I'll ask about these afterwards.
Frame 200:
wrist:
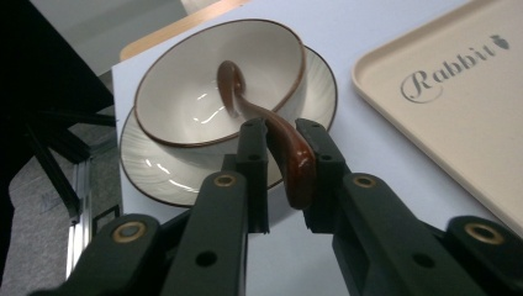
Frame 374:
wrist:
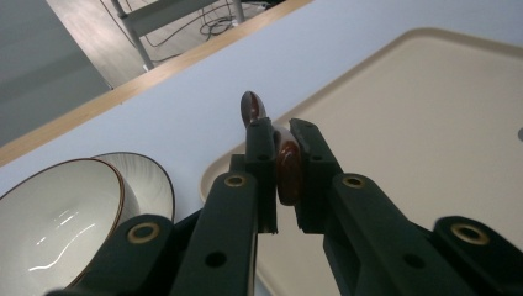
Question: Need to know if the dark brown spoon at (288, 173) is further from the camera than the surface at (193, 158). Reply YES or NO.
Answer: NO

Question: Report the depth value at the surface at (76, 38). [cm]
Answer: Approx. 257.0 centimeters

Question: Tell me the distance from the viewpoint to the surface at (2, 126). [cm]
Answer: Approx. 137.7 centimeters

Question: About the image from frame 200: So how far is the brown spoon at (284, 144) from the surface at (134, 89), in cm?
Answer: Approx. 28.5 centimeters

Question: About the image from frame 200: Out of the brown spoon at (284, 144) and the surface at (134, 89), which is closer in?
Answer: The brown spoon at (284, 144)

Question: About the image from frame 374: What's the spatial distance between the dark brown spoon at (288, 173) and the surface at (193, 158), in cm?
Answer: Approx. 22.5 centimeters

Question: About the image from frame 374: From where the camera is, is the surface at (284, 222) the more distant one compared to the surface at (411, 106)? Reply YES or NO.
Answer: NO

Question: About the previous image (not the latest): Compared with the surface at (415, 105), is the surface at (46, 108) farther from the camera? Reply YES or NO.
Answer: YES

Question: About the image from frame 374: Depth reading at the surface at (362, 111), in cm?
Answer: Approx. 29.5 centimeters

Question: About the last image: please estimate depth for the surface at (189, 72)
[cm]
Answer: Approx. 43.0 centimeters

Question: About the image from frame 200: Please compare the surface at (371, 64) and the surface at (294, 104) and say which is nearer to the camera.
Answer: The surface at (294, 104)

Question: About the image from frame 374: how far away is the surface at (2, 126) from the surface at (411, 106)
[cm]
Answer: Approx. 186.0 centimeters

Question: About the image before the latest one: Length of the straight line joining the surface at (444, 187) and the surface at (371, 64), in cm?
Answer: Approx. 12.3 centimeters

